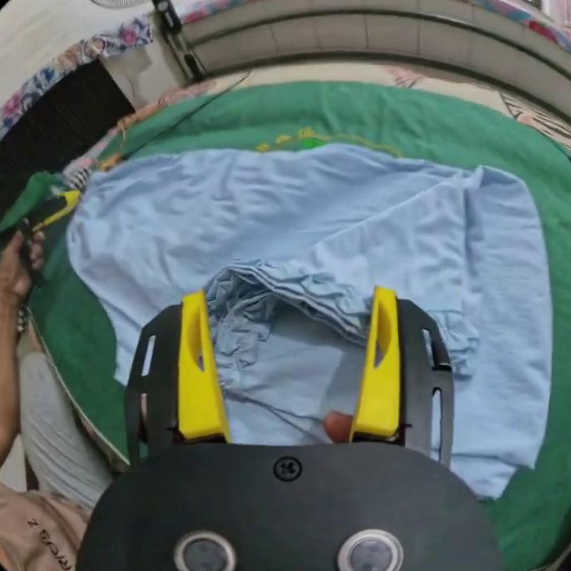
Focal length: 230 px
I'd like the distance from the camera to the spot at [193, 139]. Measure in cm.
Around 48.1 cm.
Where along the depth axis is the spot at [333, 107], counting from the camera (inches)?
About 15.0 in.
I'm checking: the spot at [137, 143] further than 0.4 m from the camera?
yes
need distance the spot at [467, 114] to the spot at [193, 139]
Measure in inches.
I'd say 24.0 in.
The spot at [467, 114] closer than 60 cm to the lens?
yes
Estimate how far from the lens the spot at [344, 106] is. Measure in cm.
About 37.3 cm.
